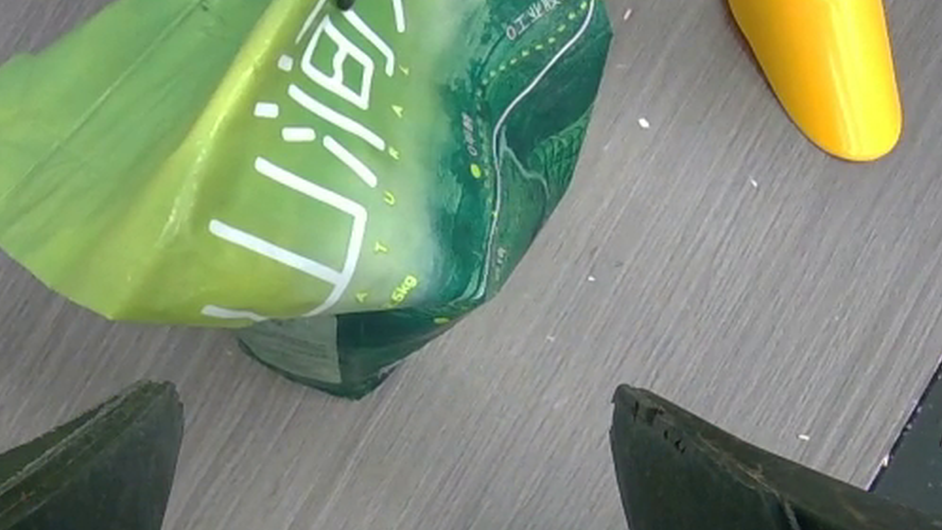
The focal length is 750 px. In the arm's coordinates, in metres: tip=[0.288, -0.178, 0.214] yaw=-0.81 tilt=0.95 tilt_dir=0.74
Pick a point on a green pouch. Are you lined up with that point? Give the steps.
Green pouch: pixel (271, 163)
Going straight down, the gripper lands at: (383, 378)
Offset right in the image: about -0.028 m
Offset up in the image: about 0.053 m
Image right, in the arm's axes = (cos(yaw), sin(yaw)) = (cos(-0.81), sin(-0.81)) = (0.689, -0.724)
Image up, in the arm's axes = (-sin(yaw), cos(yaw)) = (0.724, 0.689)
Move = offset right * image right + offset up * image up = -0.028 * (0.689, -0.724) + 0.053 * (0.724, 0.689) = (0.019, 0.057) m
Target = tip + move = (0.288, -0.178) + (0.019, 0.057) = (0.307, -0.121) m
Length of the move = sqrt(0.019^2 + 0.057^2) = 0.060 m
Lined up (within 0.02 m)? 0.060 >= 0.02, so no
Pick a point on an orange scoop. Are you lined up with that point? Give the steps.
Orange scoop: pixel (806, 0)
Going straight down, the gripper lands at: (383, 378)
Offset right in the image: about 0.190 m
Offset up in the image: about 0.169 m
Image right, in the arm's axes = (cos(yaw), sin(yaw)) = (cos(-0.81), sin(-0.81)) = (0.689, -0.724)
Image up, in the arm's axes = (-sin(yaw), cos(yaw)) = (0.724, 0.689)
Move = offset right * image right + offset up * image up = 0.190 * (0.689, -0.724) + 0.169 * (0.724, 0.689) = (0.253, -0.021) m
Target = tip + move = (0.288, -0.178) + (0.253, -0.021) = (0.541, -0.199) m
Length of the move = sqrt(0.253^2 + (-0.021)^2) = 0.254 m
Lined up (within 0.02 m)? 0.254 >= 0.02, so no
